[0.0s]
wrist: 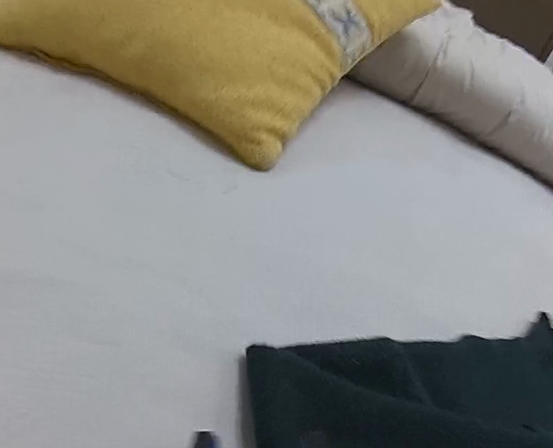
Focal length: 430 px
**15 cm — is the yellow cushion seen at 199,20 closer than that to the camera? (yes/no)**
No

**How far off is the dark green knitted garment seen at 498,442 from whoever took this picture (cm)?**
15.3

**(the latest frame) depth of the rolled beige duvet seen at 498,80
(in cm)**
56.1

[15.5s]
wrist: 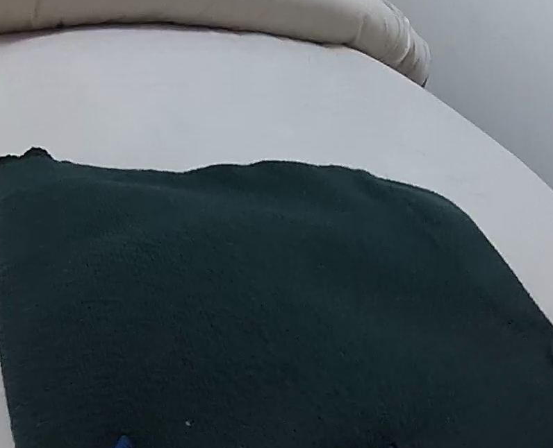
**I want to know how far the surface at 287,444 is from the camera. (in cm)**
11.3

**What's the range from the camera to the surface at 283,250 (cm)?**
17.3

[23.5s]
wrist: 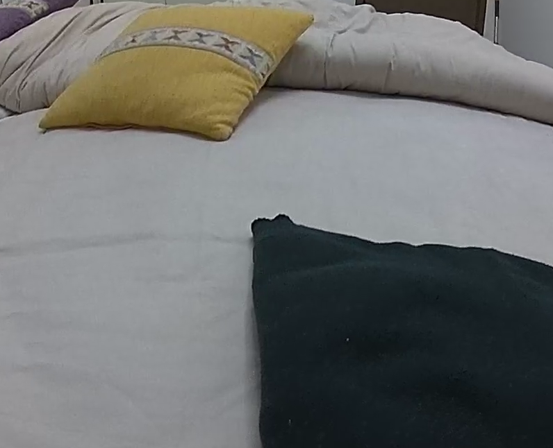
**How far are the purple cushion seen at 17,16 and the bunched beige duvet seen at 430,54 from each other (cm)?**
107.5

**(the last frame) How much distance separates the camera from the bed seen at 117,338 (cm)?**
26.4

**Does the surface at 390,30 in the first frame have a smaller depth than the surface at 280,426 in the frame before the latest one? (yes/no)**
No

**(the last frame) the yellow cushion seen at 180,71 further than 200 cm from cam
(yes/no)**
No

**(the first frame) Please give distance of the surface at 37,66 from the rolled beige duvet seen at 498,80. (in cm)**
59.3

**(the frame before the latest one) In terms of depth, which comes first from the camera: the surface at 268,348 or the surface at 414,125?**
surface at 268,348

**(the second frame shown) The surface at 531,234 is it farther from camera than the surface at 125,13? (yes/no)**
No

